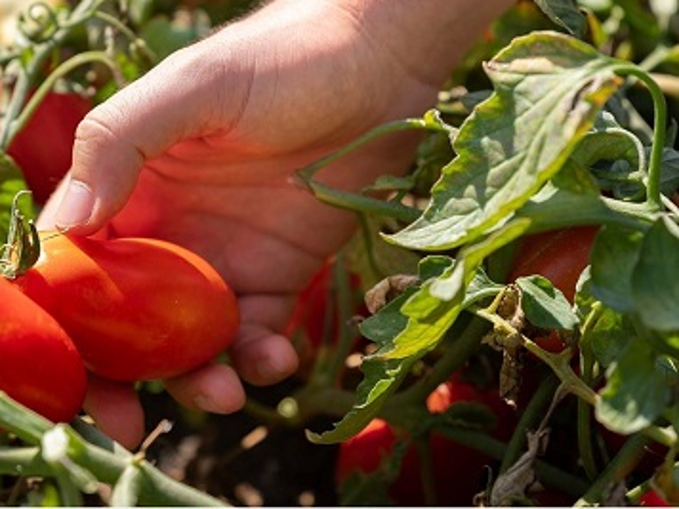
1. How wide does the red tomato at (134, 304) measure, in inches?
Around 2.0 inches
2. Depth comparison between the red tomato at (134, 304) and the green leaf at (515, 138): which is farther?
The red tomato
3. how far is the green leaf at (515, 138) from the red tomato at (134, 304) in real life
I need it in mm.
Around 165 millimetres
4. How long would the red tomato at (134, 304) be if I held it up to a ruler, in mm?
Around 76 millimetres
